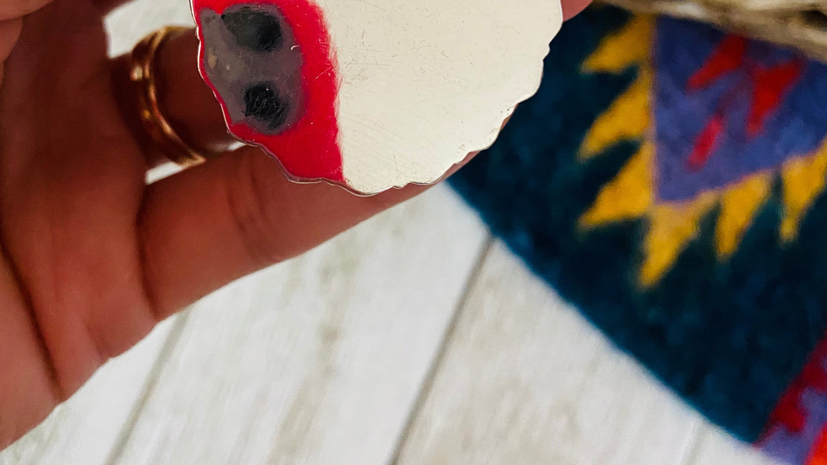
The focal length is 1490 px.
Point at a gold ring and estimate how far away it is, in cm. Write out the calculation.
Location: (152, 103)
Edge pixels: (140, 37), (179, 166)
Size in the image = √((179 − 140)² + (166 − 37)²) = 135 px
True size ≈ 1.7 cm
Depth = focal length × true size ÷ size in the image = 1490 × 1.7 ÷ 135 = 18.8 cm
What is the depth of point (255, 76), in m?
0.145
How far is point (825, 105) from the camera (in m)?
0.203
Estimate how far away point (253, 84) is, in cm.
14.5
